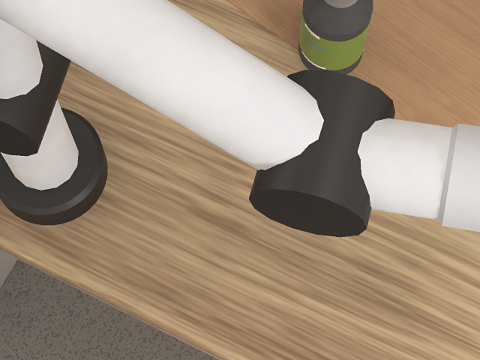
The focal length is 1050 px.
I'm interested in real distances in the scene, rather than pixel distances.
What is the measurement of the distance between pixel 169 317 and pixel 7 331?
0.998 metres

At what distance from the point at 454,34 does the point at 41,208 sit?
0.370 meters

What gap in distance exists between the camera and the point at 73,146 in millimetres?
789

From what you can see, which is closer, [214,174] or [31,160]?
[31,160]

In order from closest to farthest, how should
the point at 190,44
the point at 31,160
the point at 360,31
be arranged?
the point at 190,44 → the point at 31,160 → the point at 360,31

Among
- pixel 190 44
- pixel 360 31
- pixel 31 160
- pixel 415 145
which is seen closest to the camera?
pixel 190 44

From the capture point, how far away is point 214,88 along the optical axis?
0.548 metres

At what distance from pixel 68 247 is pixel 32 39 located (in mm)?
242

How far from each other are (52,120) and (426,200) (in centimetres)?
27.3

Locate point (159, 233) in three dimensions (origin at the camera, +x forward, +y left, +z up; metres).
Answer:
(0.828, 0.063, -0.042)

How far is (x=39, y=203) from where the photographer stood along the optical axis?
80.0 cm

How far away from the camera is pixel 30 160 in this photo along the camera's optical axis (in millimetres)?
745

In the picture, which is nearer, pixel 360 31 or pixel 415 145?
pixel 415 145

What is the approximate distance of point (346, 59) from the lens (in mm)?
842

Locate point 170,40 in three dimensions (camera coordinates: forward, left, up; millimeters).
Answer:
(535, 35, 71)

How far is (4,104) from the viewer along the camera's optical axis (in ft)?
2.115

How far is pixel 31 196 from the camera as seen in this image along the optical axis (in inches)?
31.56

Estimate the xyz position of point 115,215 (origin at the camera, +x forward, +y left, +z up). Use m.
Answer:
(0.833, 0.098, -0.028)

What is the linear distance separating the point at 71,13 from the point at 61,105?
0.358 meters

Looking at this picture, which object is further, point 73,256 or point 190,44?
point 73,256

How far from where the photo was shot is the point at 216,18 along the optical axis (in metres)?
0.892

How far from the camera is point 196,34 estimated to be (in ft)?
1.791

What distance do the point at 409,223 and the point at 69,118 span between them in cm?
27.9
